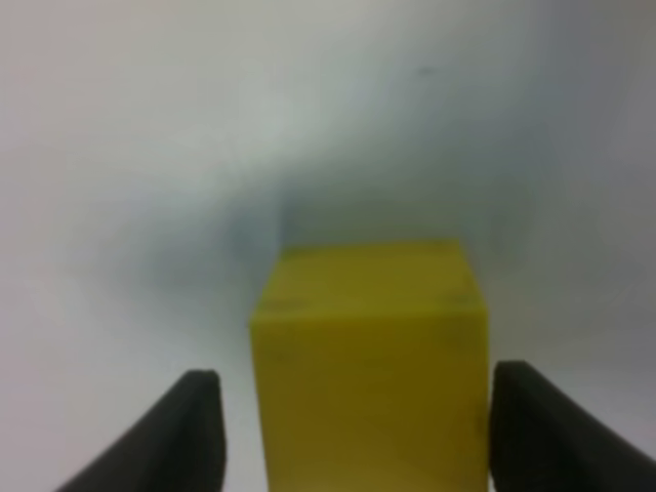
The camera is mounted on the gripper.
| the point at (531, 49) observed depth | 4.7 inches. |
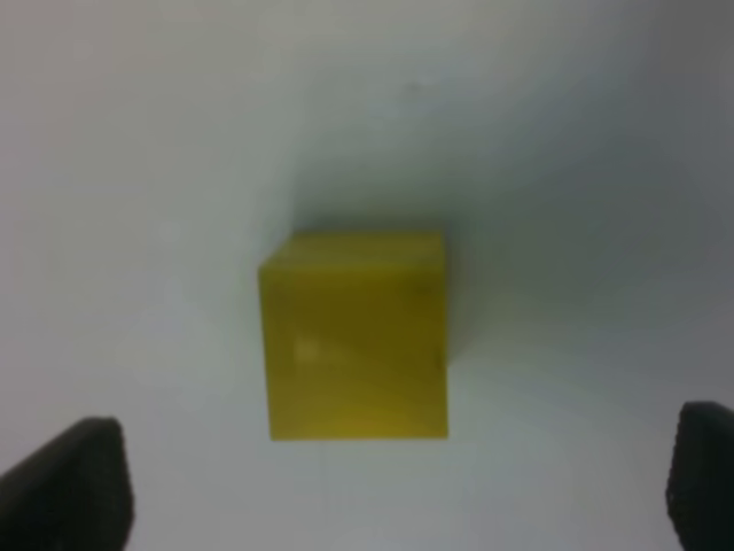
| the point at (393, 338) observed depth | 5.6 inches. |
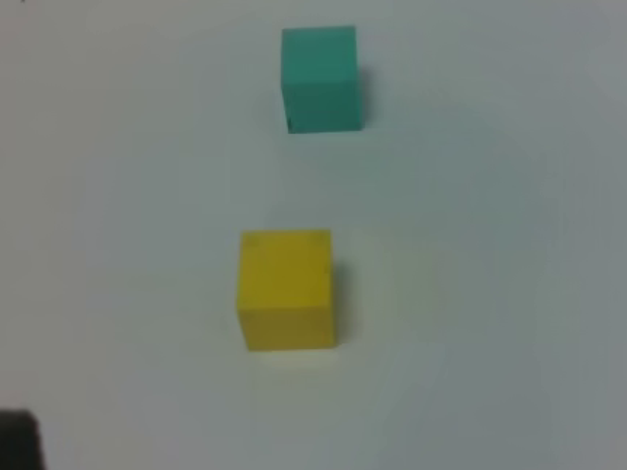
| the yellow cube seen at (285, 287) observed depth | 14.4 inches. |
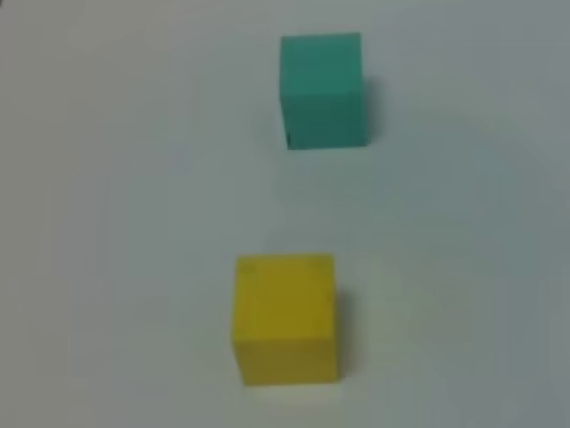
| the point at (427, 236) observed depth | 17.1 inches. |
